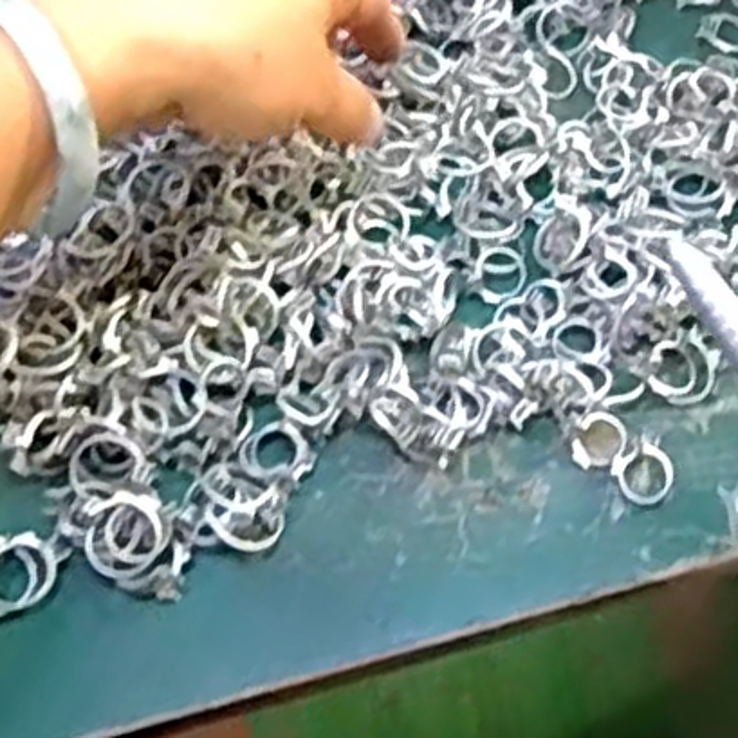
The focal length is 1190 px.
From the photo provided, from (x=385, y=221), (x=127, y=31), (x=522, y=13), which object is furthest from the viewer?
(x=522, y=13)

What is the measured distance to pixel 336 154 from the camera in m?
0.439

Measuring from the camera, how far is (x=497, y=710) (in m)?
1.070

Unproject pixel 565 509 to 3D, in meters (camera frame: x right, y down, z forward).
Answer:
(0.063, 0.045, 0.380)

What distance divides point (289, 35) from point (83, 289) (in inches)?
4.92

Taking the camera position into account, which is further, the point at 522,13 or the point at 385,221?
the point at 522,13

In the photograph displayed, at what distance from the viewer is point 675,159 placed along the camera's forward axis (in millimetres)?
435

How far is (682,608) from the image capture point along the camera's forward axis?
42.08 inches

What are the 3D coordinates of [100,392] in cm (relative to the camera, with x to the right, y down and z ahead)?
(-8.6, 0.7, 39.6)

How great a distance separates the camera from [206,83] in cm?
33.1

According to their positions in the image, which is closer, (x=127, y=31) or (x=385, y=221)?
(x=127, y=31)

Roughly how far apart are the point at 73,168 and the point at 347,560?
0.147m

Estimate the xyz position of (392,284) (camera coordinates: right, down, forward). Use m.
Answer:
(0.008, -0.029, 0.408)

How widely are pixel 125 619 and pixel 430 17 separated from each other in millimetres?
261

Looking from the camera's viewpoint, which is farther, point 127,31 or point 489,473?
point 489,473

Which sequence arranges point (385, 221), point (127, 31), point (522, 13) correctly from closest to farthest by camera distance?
point (127, 31), point (385, 221), point (522, 13)

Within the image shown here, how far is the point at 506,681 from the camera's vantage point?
42.29 inches

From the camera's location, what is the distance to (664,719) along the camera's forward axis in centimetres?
105.1

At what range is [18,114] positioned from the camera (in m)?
0.299

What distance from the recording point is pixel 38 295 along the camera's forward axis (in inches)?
16.22

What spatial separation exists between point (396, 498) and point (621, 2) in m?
0.232

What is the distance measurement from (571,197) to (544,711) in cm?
75.0

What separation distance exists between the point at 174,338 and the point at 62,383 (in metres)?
0.038
